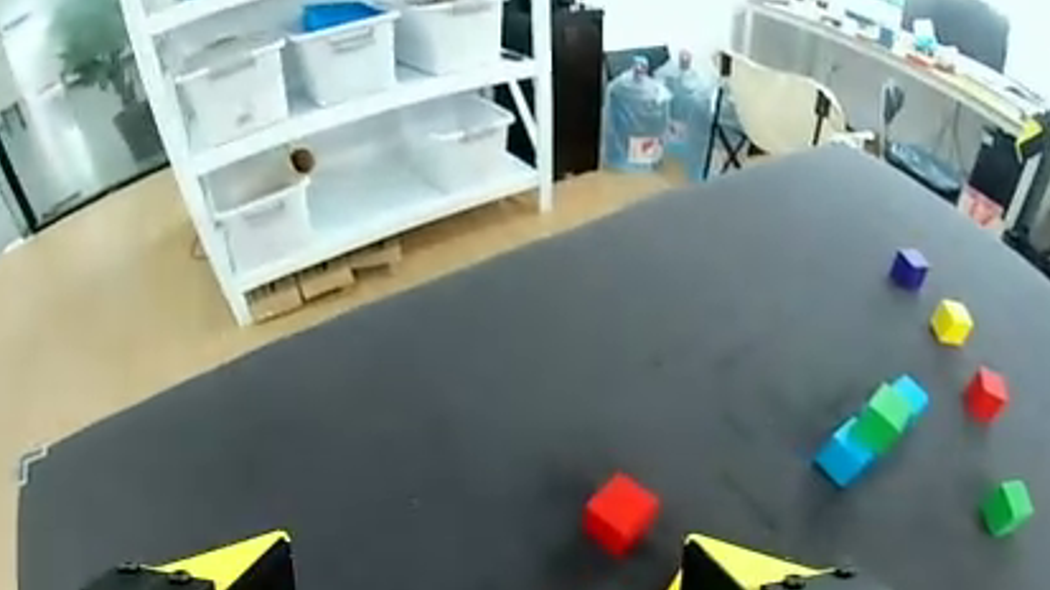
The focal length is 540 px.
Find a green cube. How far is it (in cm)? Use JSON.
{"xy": [886, 418], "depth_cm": 26.5}
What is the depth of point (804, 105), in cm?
125.2
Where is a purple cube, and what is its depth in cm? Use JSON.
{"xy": [908, 270], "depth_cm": 42.5}
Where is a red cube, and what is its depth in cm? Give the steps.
Pixel: (621, 512)
Endpoints: (597, 540), (642, 487)
Span in the image = √((642 − 597)² + (540 − 487)²) = 70 px
Real span ≈ 3.8 cm
Distance = focal length × real span ÷ span in the image = 540 × 3.8 ÷ 70 = 29.3 cm
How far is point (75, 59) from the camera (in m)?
1.852
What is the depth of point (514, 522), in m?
0.304
